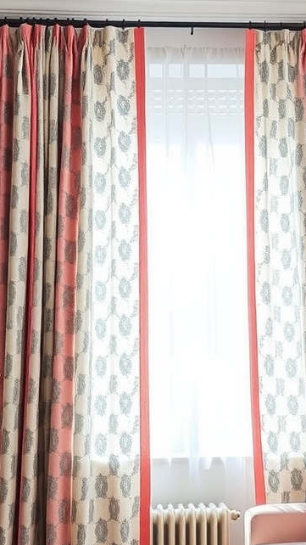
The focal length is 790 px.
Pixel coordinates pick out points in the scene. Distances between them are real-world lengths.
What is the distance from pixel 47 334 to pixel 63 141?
0.91 m

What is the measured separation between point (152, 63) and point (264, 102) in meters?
0.59

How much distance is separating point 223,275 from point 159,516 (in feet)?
3.89

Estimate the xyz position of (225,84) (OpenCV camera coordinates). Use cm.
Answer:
(36, -94, 400)

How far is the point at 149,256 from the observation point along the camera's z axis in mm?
3874

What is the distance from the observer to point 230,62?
13.2 ft

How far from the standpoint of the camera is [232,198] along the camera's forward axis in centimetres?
393

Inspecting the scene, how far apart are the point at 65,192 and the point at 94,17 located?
905 millimetres

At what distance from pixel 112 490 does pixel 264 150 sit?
177cm

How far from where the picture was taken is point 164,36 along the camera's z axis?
403 centimetres

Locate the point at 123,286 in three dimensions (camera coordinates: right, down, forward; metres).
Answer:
(-0.14, 0.07, 3.75)

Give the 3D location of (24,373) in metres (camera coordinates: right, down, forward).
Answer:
(-0.59, 0.46, 3.61)

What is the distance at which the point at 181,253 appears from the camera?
153 inches

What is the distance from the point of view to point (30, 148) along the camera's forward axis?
3.71 m

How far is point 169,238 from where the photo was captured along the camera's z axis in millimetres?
3891

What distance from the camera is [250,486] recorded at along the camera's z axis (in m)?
3.74

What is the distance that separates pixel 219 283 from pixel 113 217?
2.01ft

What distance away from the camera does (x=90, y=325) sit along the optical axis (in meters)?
3.66
